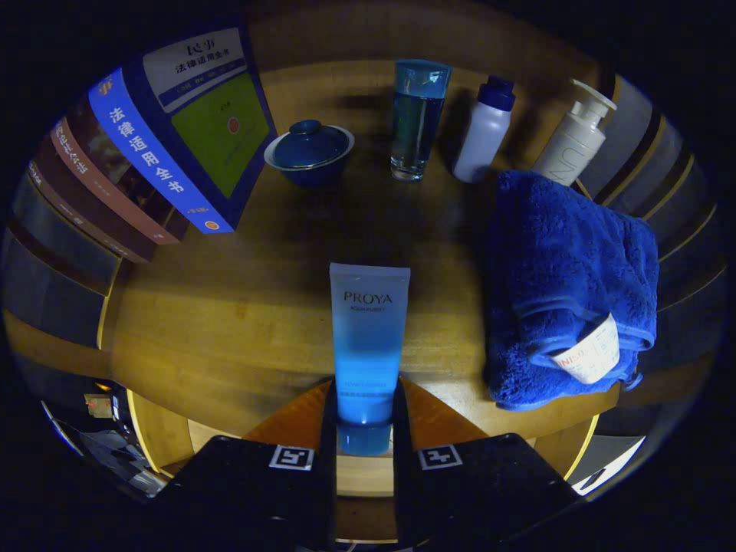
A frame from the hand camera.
**Question:** In this picture, how far from the camera is point (x=491, y=149)? A rough figure will do. Don't use digits.
**Answer:** Six inches.

**Question:** how far away is the countertop at (x=238, y=323) from the camera in this shot
A rough figure will do. Don't use digits.
**Answer:** Six inches.

**Question:** Can you measure point (x=359, y=415) to the countertop at (x=238, y=323)? A rough figure will do. Don't use digits.
**Answer:** Four inches.

**Question:** Find the depth of point (x=471, y=435). A rough figure will do. Don't use digits.
**Answer:** Three inches.

